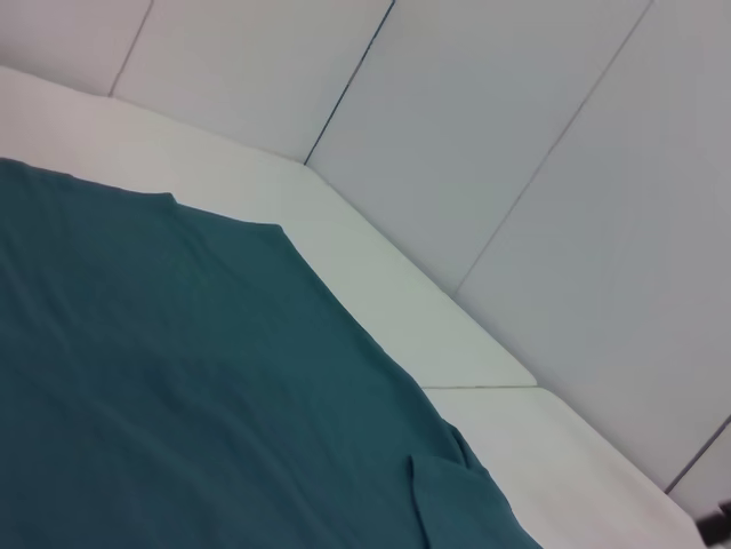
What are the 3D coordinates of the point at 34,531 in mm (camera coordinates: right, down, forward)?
(-150, 117, 326)

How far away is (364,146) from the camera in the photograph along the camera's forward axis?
1198 millimetres

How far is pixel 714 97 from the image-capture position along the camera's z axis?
2.844ft

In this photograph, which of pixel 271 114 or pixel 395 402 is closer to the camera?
pixel 395 402

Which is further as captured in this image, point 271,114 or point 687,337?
point 271,114

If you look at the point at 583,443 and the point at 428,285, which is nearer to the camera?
the point at 583,443

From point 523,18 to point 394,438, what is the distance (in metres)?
0.726

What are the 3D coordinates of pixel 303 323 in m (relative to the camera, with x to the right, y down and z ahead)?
(-0.054, 0.043, 0.681)

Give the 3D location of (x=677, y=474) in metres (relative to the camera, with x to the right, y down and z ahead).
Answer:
(0.385, 0.235, 0.846)

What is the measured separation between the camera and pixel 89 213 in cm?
63.5

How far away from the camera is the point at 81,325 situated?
484mm

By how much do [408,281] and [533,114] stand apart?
0.994 feet

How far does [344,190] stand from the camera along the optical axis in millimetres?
1218

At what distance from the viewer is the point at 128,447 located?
40.6 centimetres

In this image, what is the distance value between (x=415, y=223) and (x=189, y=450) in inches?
29.28

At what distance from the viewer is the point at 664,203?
0.890 meters

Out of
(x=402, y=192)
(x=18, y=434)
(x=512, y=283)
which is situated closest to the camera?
(x=18, y=434)

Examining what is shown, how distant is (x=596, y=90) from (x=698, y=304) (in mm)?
320

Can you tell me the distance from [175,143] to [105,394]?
1.922 ft

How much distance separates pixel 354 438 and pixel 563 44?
0.708 metres

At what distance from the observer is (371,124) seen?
119.4cm

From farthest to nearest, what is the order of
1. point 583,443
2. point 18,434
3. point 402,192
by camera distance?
point 402,192, point 583,443, point 18,434

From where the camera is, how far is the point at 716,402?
829 millimetres
